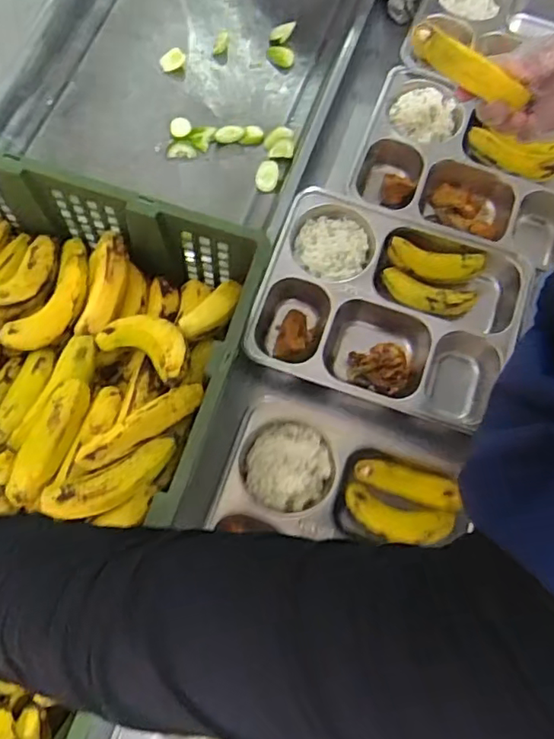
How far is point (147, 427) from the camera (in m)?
0.443
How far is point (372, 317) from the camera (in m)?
0.619
